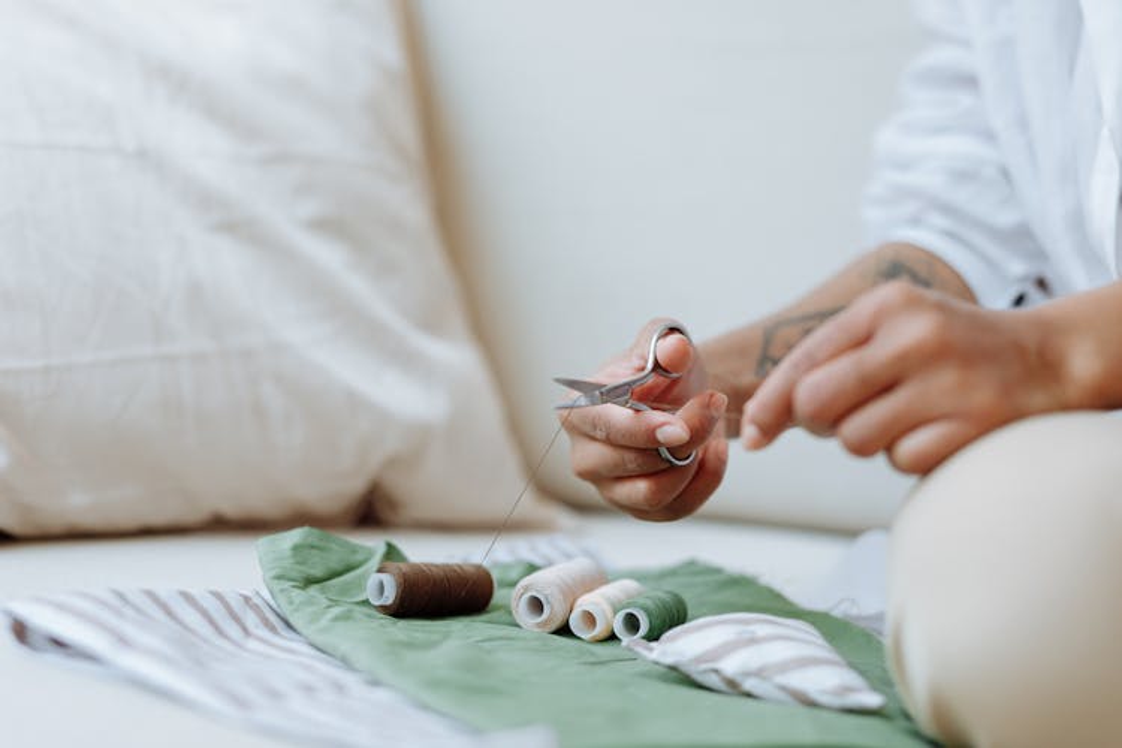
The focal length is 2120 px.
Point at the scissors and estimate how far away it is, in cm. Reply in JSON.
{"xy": [627, 388], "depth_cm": 108.8}
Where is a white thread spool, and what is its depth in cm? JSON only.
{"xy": [554, 593], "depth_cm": 106.7}
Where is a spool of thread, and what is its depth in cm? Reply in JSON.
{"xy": [430, 590], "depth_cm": 106.0}
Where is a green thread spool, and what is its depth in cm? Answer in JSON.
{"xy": [650, 615], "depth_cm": 104.1}
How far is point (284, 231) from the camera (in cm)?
138.0
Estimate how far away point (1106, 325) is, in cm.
95.3
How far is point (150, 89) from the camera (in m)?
1.345
